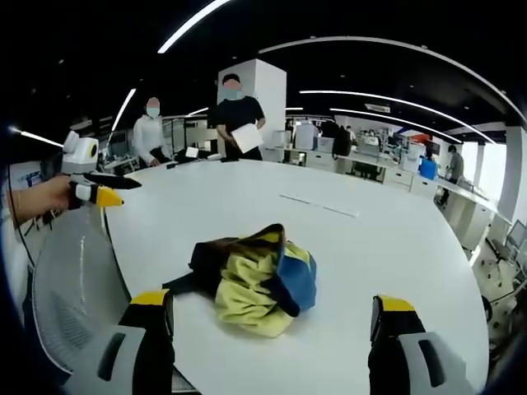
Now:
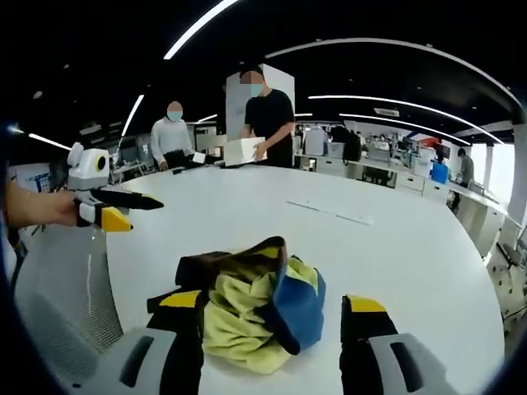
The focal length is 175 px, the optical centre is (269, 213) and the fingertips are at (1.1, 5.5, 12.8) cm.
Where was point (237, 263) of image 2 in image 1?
[243, 246]
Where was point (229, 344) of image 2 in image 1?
[242, 312]
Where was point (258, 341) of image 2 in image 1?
[265, 309]
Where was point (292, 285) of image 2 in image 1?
[290, 262]
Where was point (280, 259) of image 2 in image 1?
[280, 241]
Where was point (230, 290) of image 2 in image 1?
[242, 267]
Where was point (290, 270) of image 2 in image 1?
[287, 251]
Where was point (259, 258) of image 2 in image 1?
[261, 242]
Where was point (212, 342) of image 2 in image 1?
[228, 311]
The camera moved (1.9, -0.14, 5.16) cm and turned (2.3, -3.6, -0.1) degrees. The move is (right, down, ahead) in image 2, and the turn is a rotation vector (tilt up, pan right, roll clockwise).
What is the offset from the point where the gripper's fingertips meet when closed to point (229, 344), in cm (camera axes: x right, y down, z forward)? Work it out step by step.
Same point in image 1: (242, 312)
Lens distortion: too large to triangulate
Depth by eye ≈ 13.7 cm
Right of the camera ≈ -4.1 cm
Down from the camera ≈ 13.3 cm
Offset = (right, down, depth) - fingertips = (-4.1, 13.3, 13.7) - (1.1, 5.5, 12.8) = (-5.2, 7.8, 0.9) cm
Between the fingers? no
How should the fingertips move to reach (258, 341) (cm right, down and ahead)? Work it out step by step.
Same point in image 1: (265, 309)
Lens distortion: too large to triangulate
Depth by eye ≈ 14.8 cm
Right of the camera ≈ -1.2 cm
Down from the camera ≈ 13.6 cm
Offset = (right, down, depth) - fingertips = (-1.2, 13.6, 14.8) - (1.1, 5.5, 12.8) = (-2.3, 8.1, 2.0) cm
Between the fingers? no
